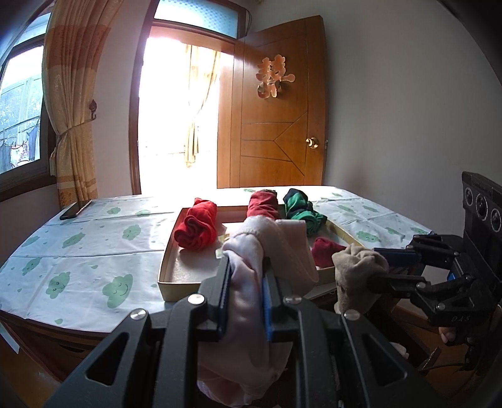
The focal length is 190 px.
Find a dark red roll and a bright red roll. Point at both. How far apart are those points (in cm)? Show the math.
Dark red roll: pixel (263, 206), depth ≈ 37.7 cm
Bright red roll: pixel (197, 228), depth ≈ 30.3 cm
Gap in the image plane ≈ 11.9 cm
Depth gap = 37.7 − 30.3 = 7.4 cm
Total distance = √(gap in the image plane² + depth gap²) = √(11.9² + 7.4²) = 14.0 cm
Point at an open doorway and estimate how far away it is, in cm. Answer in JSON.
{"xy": [176, 119], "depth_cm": 225.0}
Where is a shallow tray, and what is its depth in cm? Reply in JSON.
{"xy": [176, 251], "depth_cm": 30.2}
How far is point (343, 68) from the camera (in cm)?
80.4
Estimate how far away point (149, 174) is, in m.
2.248
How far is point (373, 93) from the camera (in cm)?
72.7
